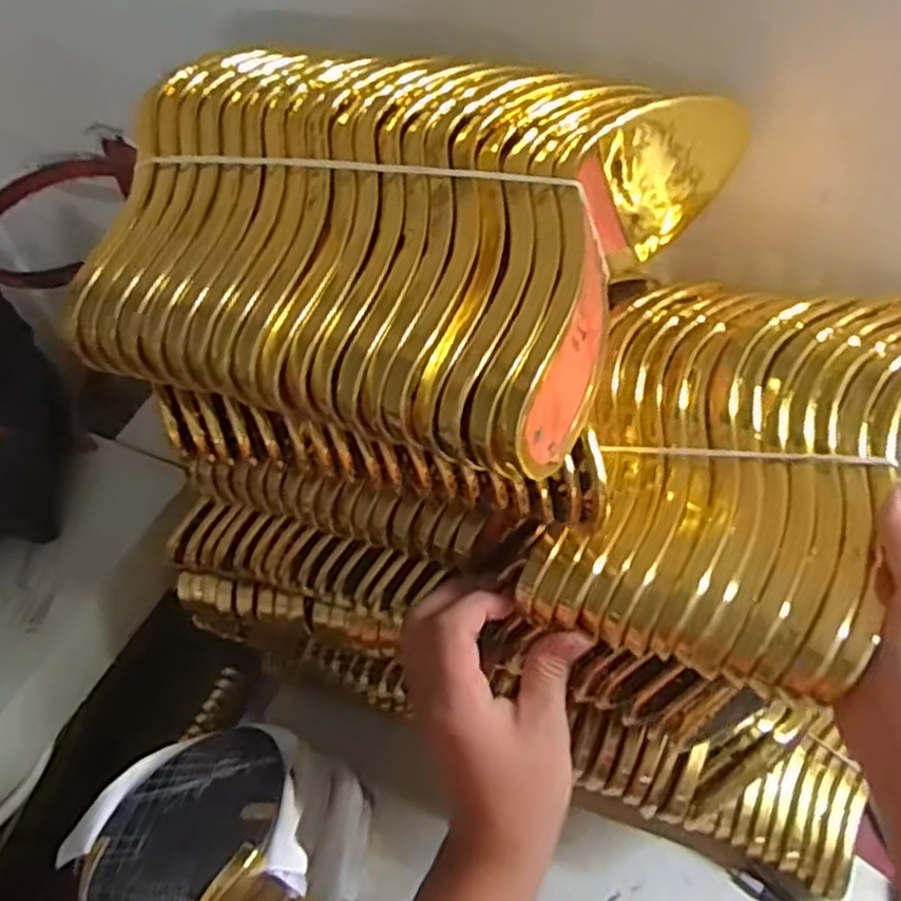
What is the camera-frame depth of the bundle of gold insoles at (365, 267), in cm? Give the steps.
Opposite edges: (145, 95), (679, 233)
Physical span across the line of sight: about 27.1 cm
Apparent span = sqrt((679 - 145)^2 + (233 - 95)^2) = 552 px
Focal length: about 810 px
Depth = focal length * physical span / apparent span = 810 * 27.1 / 552 = 39.8 cm
